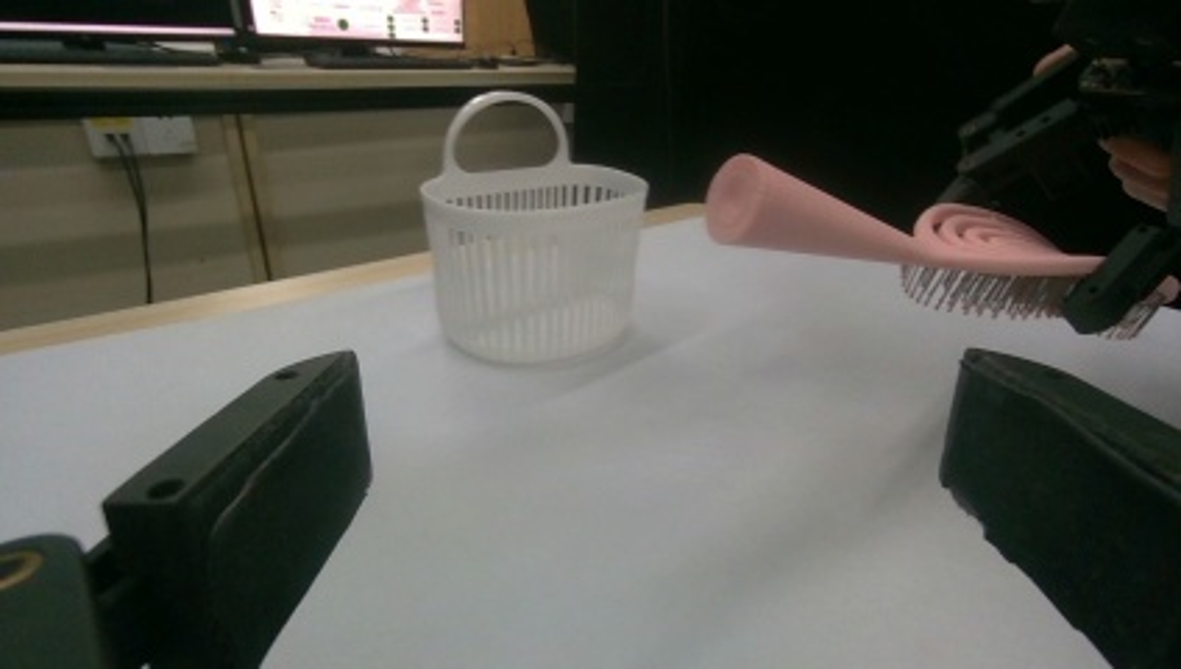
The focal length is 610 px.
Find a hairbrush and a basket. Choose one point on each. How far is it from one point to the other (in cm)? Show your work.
Hairbrush: pixel (867, 229), depth: about 21.8 cm
Basket: pixel (533, 257), depth: about 31.6 cm
Gap across the image: about 13.0 cm
Depth gap = 31.6 - 21.8 = 9.8 cm
Straight-line distance = sqrt(gap across the image^2 + depth gap^2) = sqrt(13.0^2 + 9.8^2) = 16.3 cm
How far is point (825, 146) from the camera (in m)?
1.167
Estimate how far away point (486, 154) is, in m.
1.636
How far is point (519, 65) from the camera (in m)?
1.856
